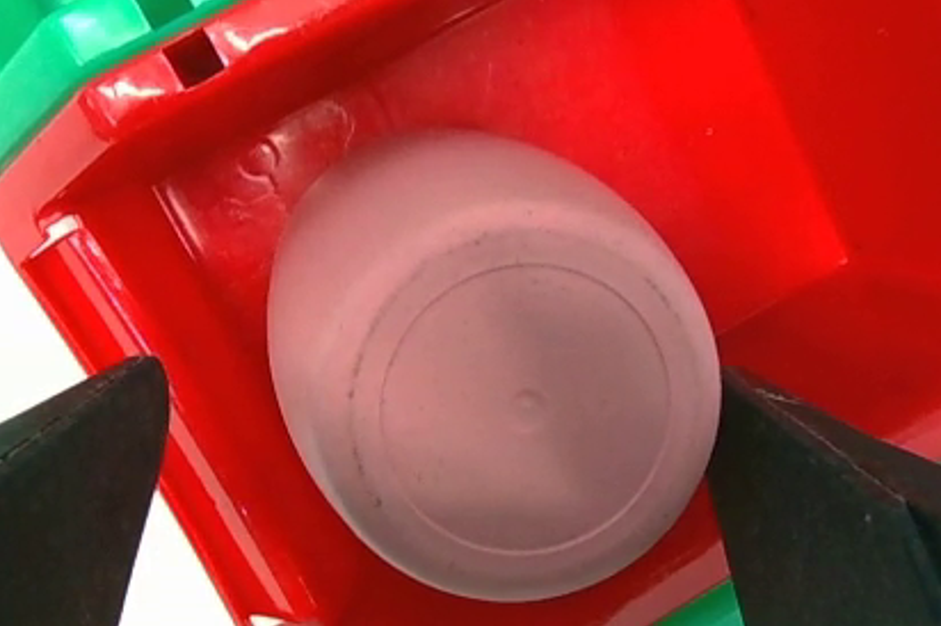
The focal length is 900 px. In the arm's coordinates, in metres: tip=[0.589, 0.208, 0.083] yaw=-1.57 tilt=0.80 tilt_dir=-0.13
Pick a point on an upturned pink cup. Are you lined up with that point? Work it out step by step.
Upturned pink cup: at (499, 389)
Where the gripper would land, going straight down: (429, 384)
Offset right in the image ~ 0.004 m
Offset up in the image ~ 0.007 m
Image right, in the arm's axes = (cos(yaw), sin(yaw)) = (cos(-1.57), sin(-1.57)) = (0.001, -1.000)
Image up, in the arm's axes = (-sin(yaw), cos(yaw)) = (1.000, 0.001)
Move = offset right * image right + offset up * image up = 0.004 * (0.001, -1.000) + 0.007 * (1.000, 0.001) = (0.007, -0.004) m
New position = tip + move = (0.589, 0.208) + (0.007, -0.004) = (0.596, 0.204) m
Length of the move = sqrt(0.007**2 + (-0.004)**2) = 0.008 m
Lined up (within 0.02 m)? 0.008 < 0.02, so yes
